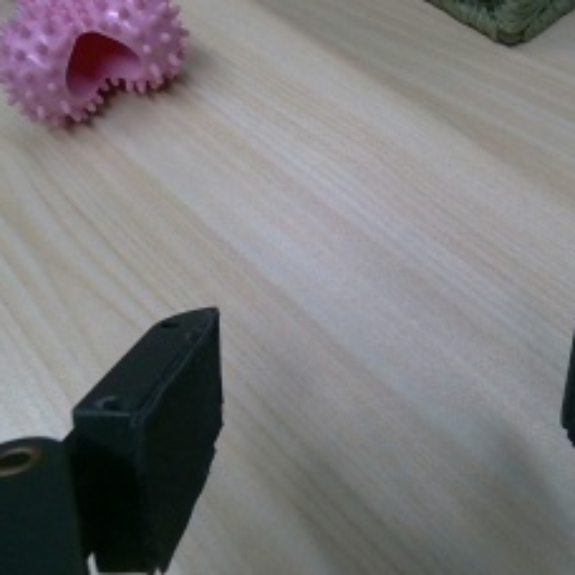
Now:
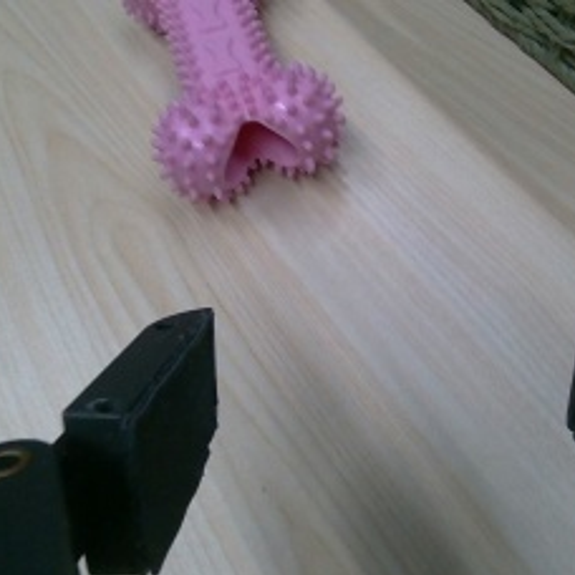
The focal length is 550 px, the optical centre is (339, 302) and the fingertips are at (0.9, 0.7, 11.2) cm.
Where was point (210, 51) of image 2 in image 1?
out of view
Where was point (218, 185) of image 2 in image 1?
[64, 99]
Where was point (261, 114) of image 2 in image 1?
[95, 22]
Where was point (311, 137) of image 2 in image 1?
[149, 40]
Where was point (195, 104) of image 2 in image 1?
[27, 19]
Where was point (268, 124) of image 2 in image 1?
[103, 31]
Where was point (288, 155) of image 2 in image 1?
[133, 66]
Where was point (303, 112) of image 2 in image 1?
[136, 15]
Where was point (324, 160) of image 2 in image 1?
[170, 68]
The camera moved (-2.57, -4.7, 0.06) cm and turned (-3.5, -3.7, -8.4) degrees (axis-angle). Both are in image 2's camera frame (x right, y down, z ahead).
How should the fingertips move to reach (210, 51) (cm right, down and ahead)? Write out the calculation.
In image 1: out of view, so can't triangulate
Depth by eye: about 17.0 cm
Right of the camera = (x - centre x) * depth / focal length = (210 - 339) * 17.0 / 550 = -4.0 cm
Down from the camera = (y - centre y) * depth / focal length = (51 - 302) * 17.0 / 550 = -7.8 cm
Offset = (right, down, depth) - fingertips = (-4.0, -7.8, 17.0) - (0.9, 0.7, 11.2) = (-4.9, -8.5, 5.8) cm
Between the fingers? no
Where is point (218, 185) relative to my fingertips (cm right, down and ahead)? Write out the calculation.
In image 1: (64, 99)
Lens distortion: small
With the camera's turn undone = (64, 99) rotated by (3.5, 3.7, 8.4) degrees = (135, 31)
Disparity in y = 31 - 185 = -154 px
Pixels from centre = 31 - 302 = -271 px
Depth = (focal length * move down - pixels from centre * move ahead) / disparity = (550 * (-4.7) - (-271) * 0.06) / (-154) = (-2585 - (-16.26)) / (-154) = -2568.74 / (-154) = 16.7 cm
Right of the camera = (x - centre x) * depth / focal length = (218 - 339) * 16.7 / 550 = -3.7 cm
Down from the camera = (y - centre y) * depth / focal length = (185 - 302) * 16.7 / 550 = -3.6 cm
Offset = (right, down, depth) - fingertips = (-3.7, -3.6, 16.7) - (0.9, 0.7, 11.2) = (-4.6, -4.3, 5.5) cm
Between the fingers? no
